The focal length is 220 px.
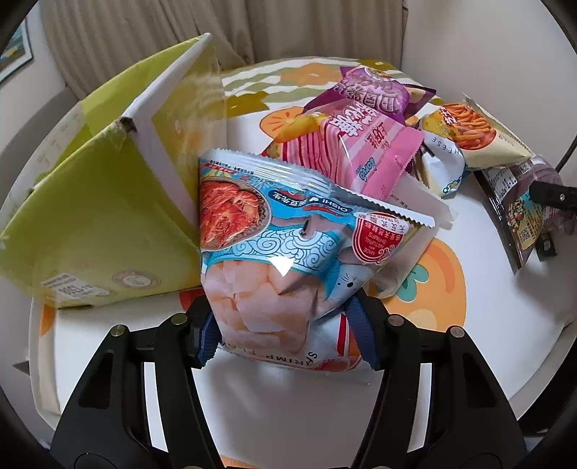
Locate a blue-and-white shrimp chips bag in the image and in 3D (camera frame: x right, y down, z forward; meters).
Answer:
(285,245), at (-0.001, 0.009, 0.081)

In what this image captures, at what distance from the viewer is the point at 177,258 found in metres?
0.106

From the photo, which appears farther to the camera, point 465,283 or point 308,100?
point 308,100

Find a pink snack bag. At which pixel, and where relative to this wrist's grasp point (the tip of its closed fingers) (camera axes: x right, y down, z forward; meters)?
(346, 144), offset (0.037, -0.083, 0.000)

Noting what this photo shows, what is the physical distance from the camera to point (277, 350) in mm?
83

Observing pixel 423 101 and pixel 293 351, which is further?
pixel 423 101

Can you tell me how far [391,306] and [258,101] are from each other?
749 mm

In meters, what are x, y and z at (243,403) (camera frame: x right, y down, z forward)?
(-0.028, 0.114, 0.102)

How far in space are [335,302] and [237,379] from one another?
8.9cm

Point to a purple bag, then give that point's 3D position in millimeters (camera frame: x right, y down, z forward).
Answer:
(368,90), at (79, -130, 182)

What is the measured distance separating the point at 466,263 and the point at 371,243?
0.426 ft

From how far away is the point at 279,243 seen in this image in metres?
0.082

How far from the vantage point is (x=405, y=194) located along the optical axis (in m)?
0.142

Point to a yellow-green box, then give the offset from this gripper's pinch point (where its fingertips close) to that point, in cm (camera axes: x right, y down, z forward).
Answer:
[97,216], offset (-7.6, -3.7, -6.6)

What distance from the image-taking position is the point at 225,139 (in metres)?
0.227

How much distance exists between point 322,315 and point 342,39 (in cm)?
146.4

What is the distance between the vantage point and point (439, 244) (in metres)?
0.151

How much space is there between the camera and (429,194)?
0.150 meters

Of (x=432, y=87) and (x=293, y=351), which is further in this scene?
(x=432, y=87)

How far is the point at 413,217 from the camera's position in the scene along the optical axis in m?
0.085

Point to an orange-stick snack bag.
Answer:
(472,130)

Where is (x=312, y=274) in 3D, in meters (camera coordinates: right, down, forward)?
(0.009, 0.019, 0.078)
